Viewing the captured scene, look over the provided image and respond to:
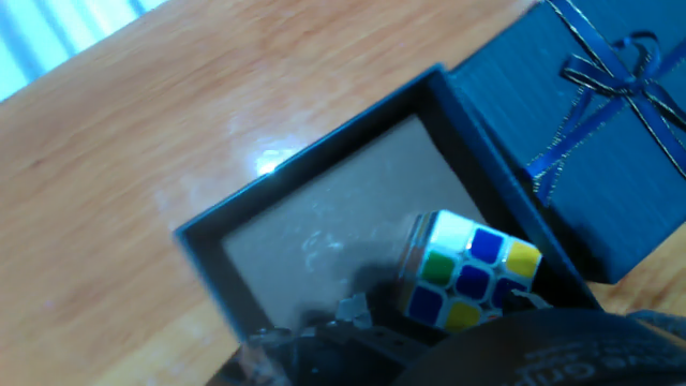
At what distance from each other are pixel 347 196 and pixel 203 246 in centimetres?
8.9

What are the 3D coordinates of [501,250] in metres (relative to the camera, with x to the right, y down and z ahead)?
(0.074, 0.027, 0.239)

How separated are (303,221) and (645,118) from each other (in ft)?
0.67

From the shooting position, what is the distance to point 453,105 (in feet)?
0.77

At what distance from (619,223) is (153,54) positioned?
287 millimetres

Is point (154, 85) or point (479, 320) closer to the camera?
point (479, 320)

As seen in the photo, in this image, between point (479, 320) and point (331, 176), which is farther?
point (331, 176)

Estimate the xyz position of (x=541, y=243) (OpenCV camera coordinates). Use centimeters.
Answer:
(9.4, 2.3, 23.9)

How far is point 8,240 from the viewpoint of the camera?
11.09 inches

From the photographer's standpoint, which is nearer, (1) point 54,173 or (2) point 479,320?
(2) point 479,320

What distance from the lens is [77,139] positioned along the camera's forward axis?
0.29m

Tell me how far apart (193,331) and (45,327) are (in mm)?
84

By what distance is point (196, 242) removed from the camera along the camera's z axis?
0.24 metres

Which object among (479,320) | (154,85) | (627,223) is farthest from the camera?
(154,85)

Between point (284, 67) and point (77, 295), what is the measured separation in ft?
0.59

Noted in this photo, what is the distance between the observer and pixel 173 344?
11.13 inches

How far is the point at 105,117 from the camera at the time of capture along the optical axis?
290 millimetres

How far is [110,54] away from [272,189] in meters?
0.14

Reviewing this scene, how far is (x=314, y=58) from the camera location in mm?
301

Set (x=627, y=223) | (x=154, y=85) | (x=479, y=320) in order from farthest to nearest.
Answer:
(x=154, y=85)
(x=627, y=223)
(x=479, y=320)

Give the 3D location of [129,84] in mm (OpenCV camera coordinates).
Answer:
(-133, -67, 293)

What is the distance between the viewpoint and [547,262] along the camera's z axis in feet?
0.81

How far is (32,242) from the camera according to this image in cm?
28.2
